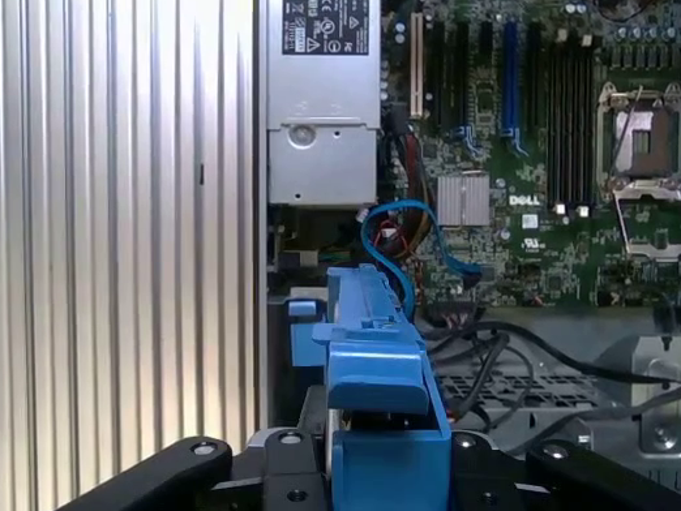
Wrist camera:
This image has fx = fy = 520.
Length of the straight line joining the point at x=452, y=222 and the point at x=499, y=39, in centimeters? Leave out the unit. 16.0
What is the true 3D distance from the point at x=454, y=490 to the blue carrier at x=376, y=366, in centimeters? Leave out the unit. 2.8
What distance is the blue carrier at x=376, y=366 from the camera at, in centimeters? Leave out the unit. 11.0
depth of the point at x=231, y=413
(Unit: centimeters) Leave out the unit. 46.7
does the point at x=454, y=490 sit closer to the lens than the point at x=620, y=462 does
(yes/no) Yes.
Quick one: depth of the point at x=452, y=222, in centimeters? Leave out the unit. 44.6
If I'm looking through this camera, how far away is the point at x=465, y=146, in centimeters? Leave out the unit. 44.6
